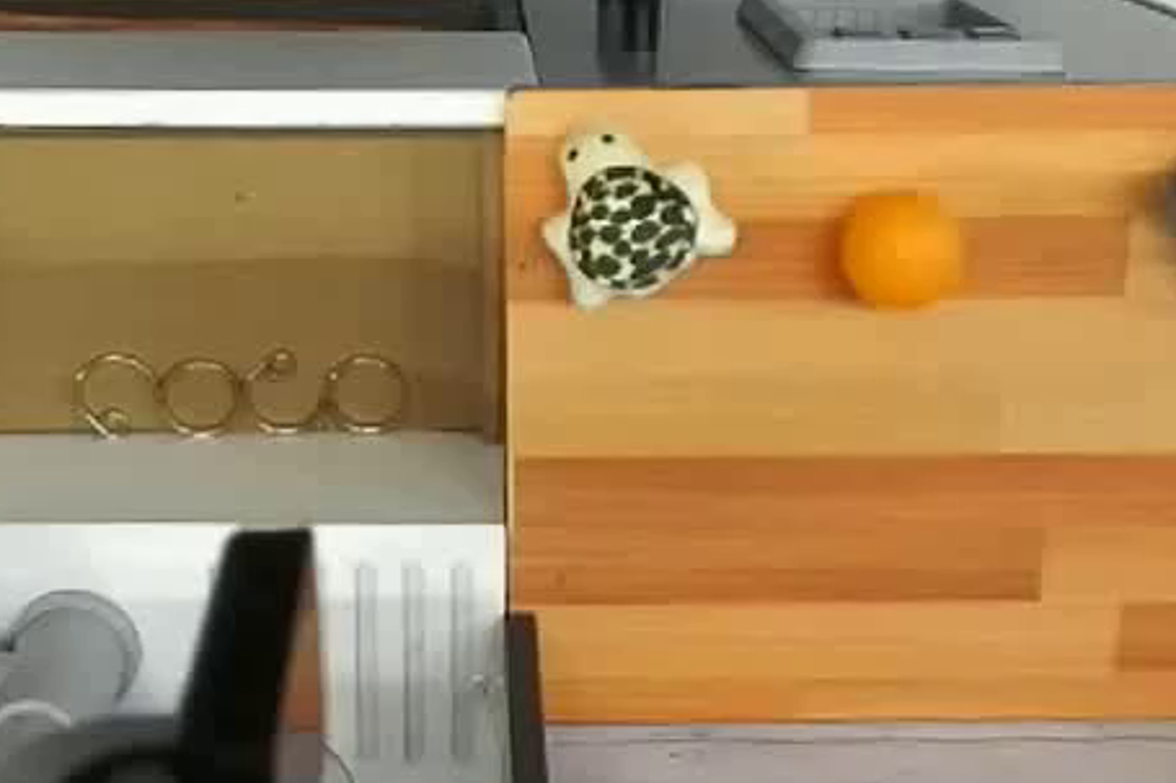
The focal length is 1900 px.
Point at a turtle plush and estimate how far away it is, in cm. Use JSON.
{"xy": [644, 223], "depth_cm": 67.1}
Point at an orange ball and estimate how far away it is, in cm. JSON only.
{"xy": [898, 244], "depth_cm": 66.0}
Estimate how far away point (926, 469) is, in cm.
71.4
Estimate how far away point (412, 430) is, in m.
0.819
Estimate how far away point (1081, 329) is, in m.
0.697
